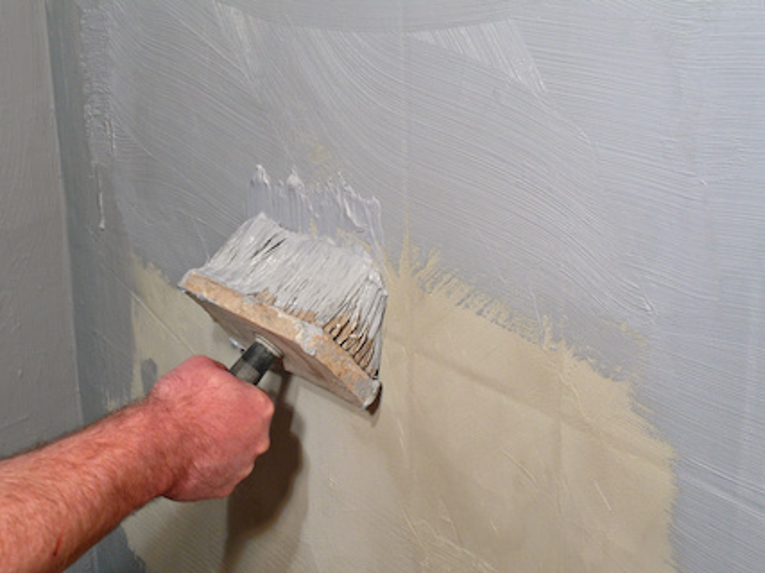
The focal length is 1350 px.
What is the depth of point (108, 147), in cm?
128.5
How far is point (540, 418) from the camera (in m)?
0.906
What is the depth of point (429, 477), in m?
1.018
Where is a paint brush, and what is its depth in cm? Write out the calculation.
Position in the image: (296, 307)
Opposite edges: (215, 255), (378, 359)
Size in the image = sqrt((378 - 215)^2 + (359 - 255)^2) = 193 px
Real size ≈ 14.5 cm
Depth = focal length * real size / size in the image = 1350 * 14.5 / 193 = 101.4 cm
